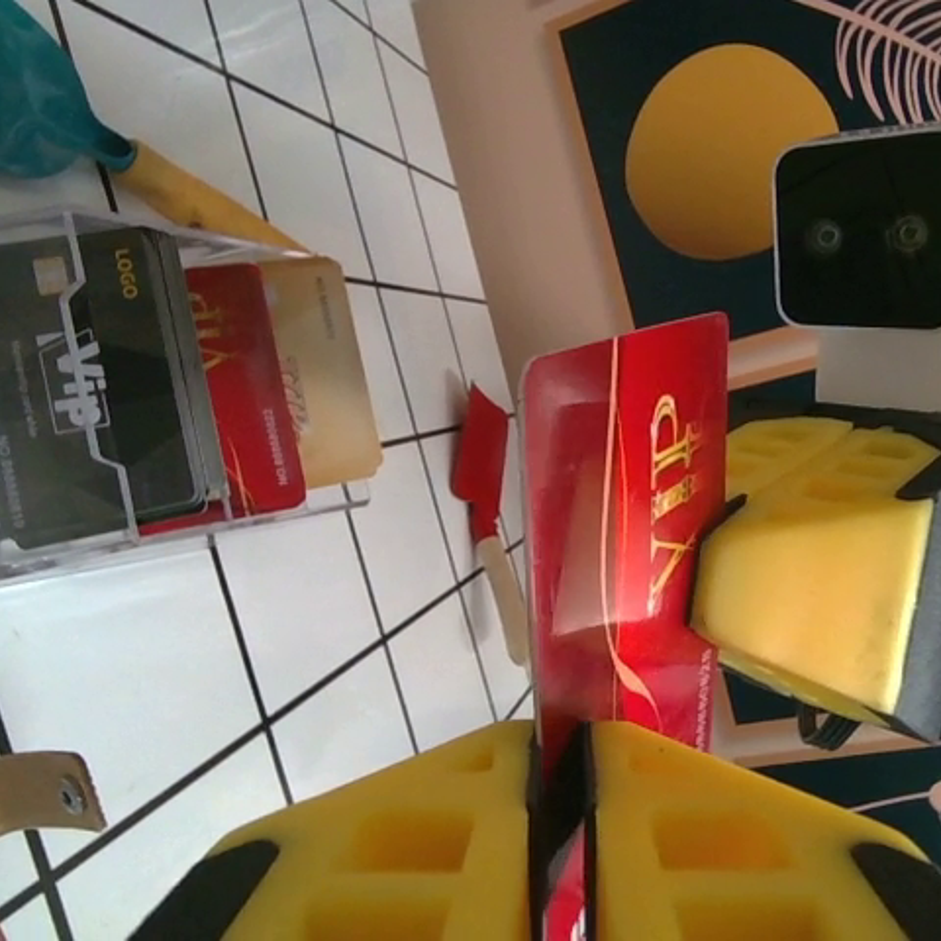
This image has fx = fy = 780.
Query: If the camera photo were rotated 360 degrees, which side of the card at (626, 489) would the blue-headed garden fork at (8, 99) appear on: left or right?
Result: left
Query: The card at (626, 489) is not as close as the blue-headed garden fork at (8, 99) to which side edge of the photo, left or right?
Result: left
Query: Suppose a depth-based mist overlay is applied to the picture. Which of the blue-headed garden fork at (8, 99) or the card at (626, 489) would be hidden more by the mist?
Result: the blue-headed garden fork
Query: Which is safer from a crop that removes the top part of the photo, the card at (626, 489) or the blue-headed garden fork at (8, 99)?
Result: the card
